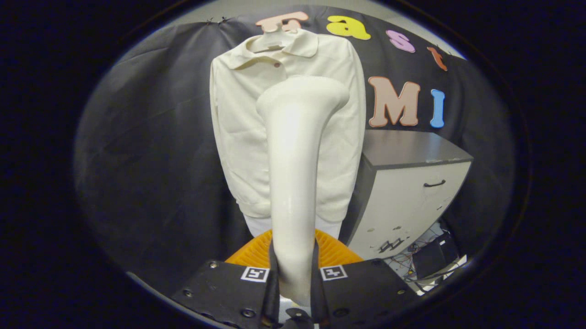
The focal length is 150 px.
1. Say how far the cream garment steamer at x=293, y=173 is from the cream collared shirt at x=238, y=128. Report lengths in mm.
311 millimetres
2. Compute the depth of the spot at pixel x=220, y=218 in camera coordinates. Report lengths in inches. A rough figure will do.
23 inches
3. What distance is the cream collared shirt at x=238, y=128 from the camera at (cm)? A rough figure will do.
34 centimetres
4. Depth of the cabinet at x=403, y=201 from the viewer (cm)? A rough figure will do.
38 centimetres
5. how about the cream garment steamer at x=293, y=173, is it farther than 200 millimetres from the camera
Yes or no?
no
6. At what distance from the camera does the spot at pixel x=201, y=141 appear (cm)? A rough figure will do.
48 centimetres
